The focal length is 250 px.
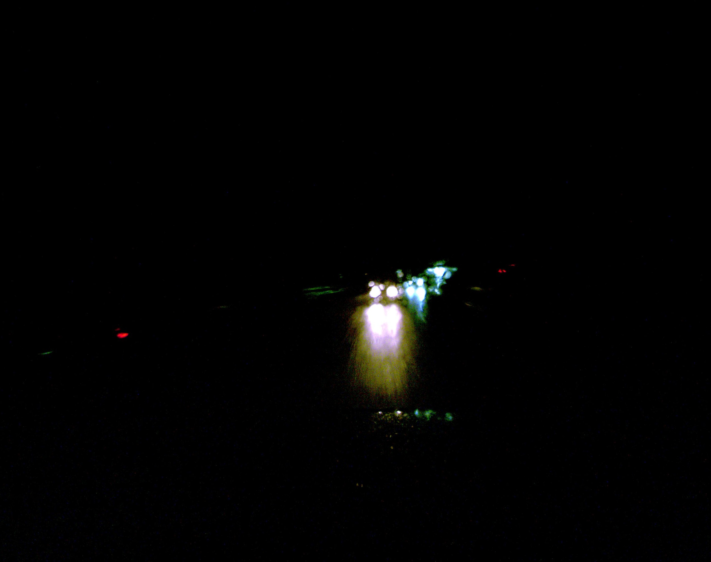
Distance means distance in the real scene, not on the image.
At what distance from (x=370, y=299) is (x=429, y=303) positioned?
17.5 feet

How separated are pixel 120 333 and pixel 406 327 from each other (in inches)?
306

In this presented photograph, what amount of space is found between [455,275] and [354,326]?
5944 centimetres

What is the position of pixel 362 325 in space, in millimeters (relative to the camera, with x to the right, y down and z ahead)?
(213, 1540, 9139)

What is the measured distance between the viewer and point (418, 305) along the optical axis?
14.8 m

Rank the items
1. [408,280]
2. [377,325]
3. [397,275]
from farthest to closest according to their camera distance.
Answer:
[397,275] → [408,280] → [377,325]

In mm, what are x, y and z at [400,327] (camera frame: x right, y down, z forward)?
(1477, 1485, 8458)

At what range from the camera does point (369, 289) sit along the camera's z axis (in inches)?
1336

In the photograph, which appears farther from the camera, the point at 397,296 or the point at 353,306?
the point at 397,296

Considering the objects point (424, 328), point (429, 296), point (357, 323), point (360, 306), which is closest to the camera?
point (424, 328)

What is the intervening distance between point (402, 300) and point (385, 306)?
398 centimetres

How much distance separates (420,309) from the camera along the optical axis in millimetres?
13418

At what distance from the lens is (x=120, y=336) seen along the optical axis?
5.86 m

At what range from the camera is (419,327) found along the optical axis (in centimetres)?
847

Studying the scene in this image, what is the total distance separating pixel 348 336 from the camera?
25.1 ft

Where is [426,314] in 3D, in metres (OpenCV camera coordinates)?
(3.13, 1.39, 11.30)

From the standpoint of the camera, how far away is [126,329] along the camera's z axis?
5958 mm

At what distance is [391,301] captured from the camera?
18018mm

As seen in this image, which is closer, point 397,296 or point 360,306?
point 360,306

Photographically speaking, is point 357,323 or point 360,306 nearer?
point 357,323

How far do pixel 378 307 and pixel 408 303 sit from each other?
9.80 feet

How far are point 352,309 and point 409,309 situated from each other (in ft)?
10.1

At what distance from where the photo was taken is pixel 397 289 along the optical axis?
728 inches
